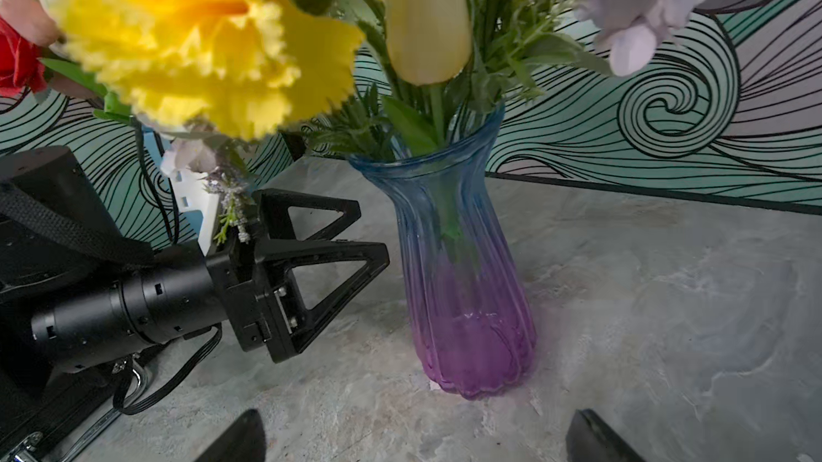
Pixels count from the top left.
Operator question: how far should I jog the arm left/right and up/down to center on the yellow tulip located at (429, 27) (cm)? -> Right: 0.5 centimeters, up: 8.6 centimeters
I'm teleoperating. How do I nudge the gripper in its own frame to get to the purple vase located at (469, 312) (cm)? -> Right: 4.1 centimeters, down: 8.7 centimeters, forward: 15.0 centimeters
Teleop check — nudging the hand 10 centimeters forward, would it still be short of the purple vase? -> Yes
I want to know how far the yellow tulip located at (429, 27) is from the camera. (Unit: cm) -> 13.6 centimeters
